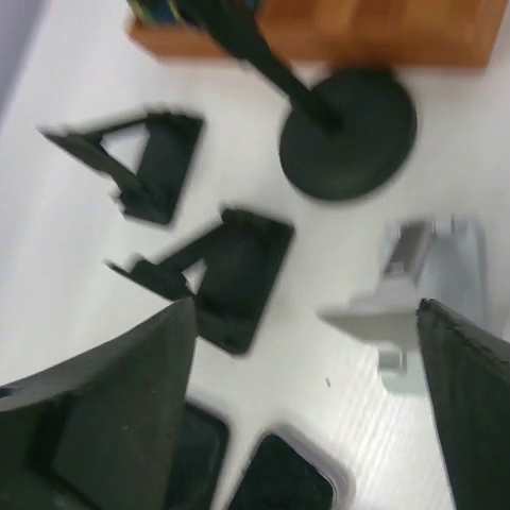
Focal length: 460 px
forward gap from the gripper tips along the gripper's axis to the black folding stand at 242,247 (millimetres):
162
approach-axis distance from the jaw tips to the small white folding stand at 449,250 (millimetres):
109
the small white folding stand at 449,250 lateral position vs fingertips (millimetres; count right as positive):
91
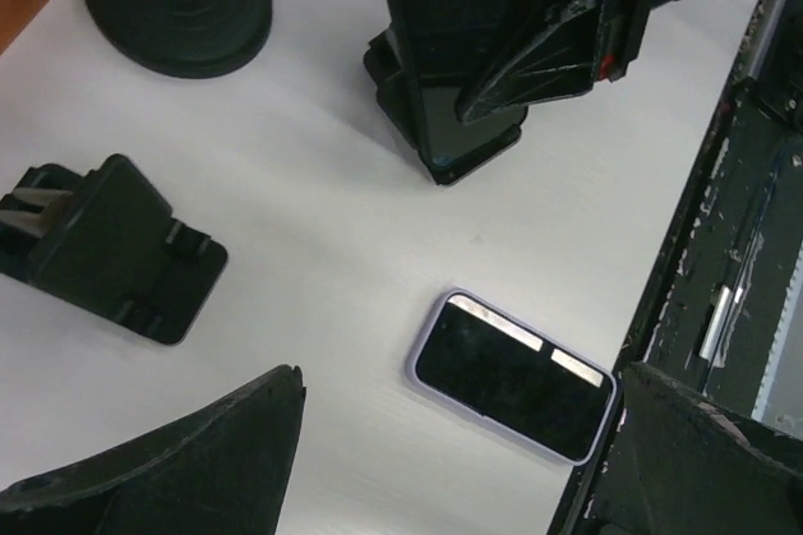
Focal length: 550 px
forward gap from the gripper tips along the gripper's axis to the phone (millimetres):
133
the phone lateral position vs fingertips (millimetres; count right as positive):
17
